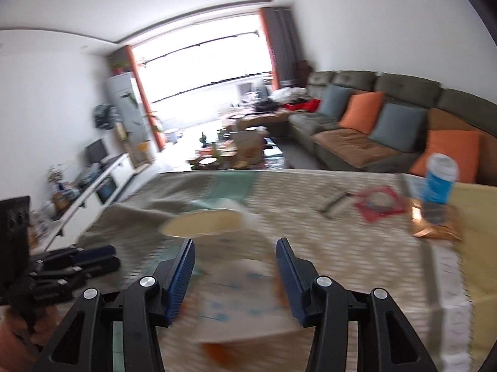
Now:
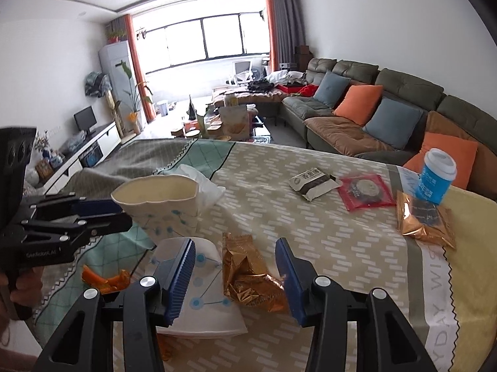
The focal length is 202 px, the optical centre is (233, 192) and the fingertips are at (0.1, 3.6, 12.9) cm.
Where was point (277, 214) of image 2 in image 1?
[306, 233]
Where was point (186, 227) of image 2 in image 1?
[232, 252]
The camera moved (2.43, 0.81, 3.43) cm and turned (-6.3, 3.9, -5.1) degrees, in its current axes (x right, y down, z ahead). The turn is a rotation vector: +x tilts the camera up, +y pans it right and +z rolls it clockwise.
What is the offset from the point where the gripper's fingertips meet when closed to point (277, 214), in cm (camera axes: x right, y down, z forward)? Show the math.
Match in image 1: (306, 233)
Lens distortion: too large to triangulate
Depth ≈ 22.7 cm
Right of the camera = (x − centre x) × depth ÷ focal length = (277 − 233) × 22.7 ÷ 202 = 4.9 cm
Down from the camera = (y − centre y) × depth ÷ focal length = (214 − 192) × 22.7 ÷ 202 = 2.5 cm
From the fingertips = (right, down, depth) − fingertips = (4.9, 2.5, 22.7) − (0.1, 3.6, 12.9) = (4.8, -1.1, 9.8) cm
Between the fingers? no
